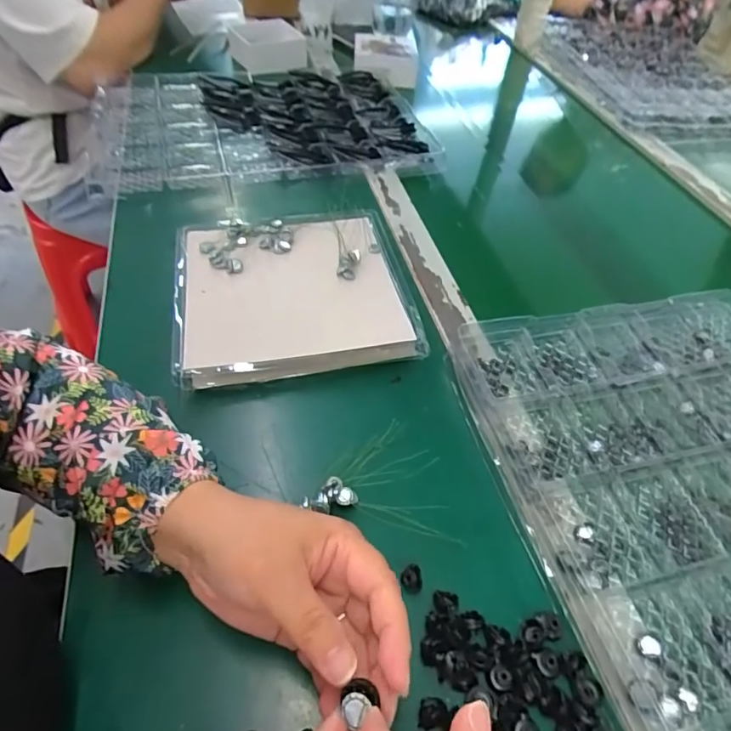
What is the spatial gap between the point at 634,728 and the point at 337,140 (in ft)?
2.21

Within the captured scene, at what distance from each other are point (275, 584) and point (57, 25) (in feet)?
3.01

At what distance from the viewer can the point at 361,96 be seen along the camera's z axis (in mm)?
786

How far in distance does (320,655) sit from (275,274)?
34.2cm

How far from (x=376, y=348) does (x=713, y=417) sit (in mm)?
285

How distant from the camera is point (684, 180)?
0.71 meters

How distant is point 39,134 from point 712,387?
3.739 feet

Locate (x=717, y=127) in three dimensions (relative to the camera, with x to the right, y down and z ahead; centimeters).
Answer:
(59.6, -40.3, 81.7)

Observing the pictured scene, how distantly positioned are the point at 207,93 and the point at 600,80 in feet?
2.36

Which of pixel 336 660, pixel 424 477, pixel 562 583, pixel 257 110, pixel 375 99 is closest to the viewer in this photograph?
pixel 336 660

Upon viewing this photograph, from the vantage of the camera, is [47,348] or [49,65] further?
[49,65]

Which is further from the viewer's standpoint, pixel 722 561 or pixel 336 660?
pixel 722 561

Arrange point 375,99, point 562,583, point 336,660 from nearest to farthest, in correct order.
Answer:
point 336,660 < point 562,583 < point 375,99

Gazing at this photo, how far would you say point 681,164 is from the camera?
29.36 inches

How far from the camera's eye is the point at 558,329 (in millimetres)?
439

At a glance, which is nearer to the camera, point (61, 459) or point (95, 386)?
point (61, 459)

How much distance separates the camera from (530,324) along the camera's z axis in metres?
0.43

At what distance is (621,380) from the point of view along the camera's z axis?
408 mm

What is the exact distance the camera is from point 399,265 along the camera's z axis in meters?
0.51

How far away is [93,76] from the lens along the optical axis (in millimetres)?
807

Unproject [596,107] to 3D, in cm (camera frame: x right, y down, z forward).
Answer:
(43.1, -48.2, 90.3)

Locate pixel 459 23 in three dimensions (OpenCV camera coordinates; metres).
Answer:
(0.232, -0.844, 1.193)

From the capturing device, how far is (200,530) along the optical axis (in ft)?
0.78
